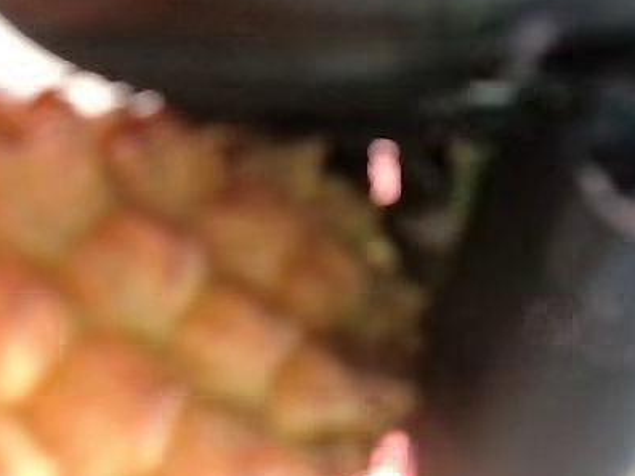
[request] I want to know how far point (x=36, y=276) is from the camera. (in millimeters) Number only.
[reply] 75
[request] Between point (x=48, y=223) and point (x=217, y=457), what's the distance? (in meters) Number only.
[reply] 0.042
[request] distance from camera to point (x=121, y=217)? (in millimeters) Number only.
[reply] 76
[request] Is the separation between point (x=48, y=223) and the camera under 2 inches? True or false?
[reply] False
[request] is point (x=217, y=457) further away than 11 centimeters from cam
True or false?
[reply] False
